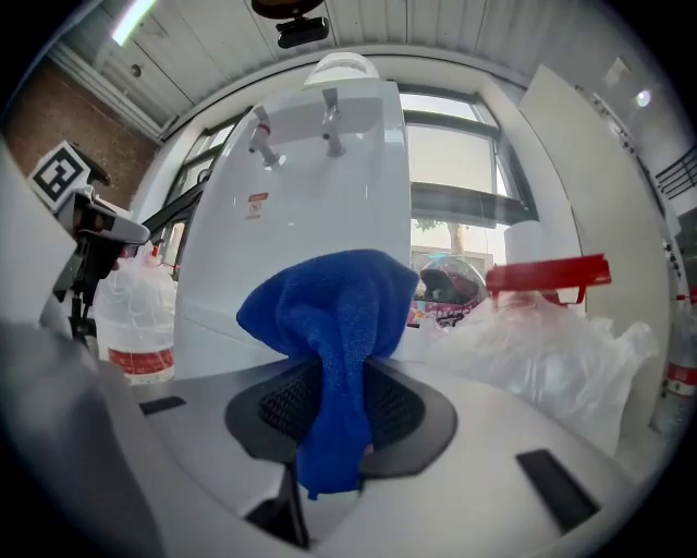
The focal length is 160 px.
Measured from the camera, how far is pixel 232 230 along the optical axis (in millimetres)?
206

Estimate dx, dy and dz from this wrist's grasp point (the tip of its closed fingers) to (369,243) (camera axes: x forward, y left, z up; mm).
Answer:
(61, -31, 88)

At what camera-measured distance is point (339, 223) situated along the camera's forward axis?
0.588 feet

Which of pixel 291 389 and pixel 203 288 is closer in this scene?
pixel 291 389

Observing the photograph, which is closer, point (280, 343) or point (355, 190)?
point (280, 343)

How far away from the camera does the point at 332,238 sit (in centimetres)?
17.8

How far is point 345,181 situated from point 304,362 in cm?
19.9

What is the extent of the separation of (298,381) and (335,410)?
4.0 centimetres

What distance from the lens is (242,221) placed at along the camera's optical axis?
206 mm

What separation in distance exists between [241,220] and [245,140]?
0.169m

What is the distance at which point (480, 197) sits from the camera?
74.5cm

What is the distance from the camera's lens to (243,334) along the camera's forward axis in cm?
14.3

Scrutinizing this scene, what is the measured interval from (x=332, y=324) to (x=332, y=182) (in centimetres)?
17.7

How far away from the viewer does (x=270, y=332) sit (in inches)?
4.26

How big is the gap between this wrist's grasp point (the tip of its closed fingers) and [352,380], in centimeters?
2.2

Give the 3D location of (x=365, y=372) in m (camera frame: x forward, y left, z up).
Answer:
(0.089, -0.011, -0.057)

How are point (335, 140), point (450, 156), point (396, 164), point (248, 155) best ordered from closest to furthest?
point (396, 164)
point (335, 140)
point (248, 155)
point (450, 156)

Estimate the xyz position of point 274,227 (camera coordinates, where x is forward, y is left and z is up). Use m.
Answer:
(0.194, 0.091, 0.063)

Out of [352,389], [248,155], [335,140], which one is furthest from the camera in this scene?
[248,155]

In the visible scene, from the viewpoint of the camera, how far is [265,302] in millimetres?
110

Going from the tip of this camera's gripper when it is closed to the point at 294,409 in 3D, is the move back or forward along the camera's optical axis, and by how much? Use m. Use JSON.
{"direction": "back", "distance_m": 0.039}

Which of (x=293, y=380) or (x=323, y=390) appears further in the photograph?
(x=323, y=390)

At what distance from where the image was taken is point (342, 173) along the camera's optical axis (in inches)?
7.58

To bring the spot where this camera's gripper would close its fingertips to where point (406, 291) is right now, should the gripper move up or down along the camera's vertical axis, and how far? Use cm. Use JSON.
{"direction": "up", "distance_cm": 4.3}

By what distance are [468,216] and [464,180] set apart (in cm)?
29.2

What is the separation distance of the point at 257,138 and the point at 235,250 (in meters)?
0.162

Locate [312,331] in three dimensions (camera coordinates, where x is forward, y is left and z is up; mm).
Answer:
(96, 21, -34)
